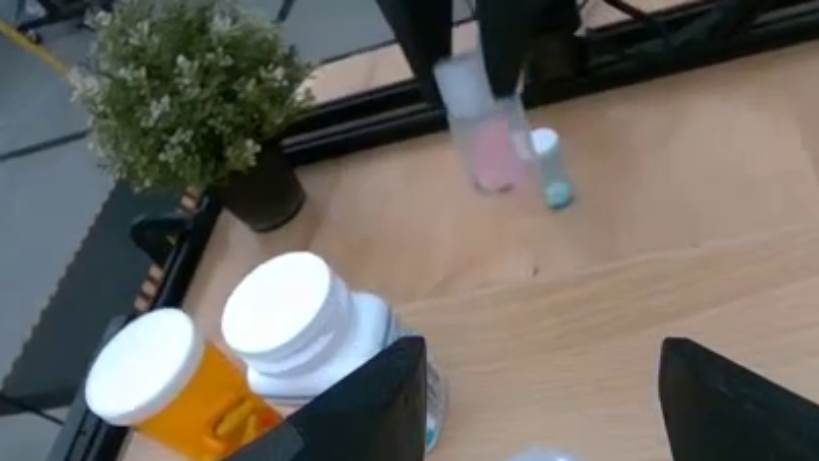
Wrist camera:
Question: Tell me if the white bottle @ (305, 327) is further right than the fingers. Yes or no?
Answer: no

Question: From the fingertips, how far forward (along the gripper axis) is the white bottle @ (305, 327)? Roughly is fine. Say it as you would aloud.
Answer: eighty millimetres

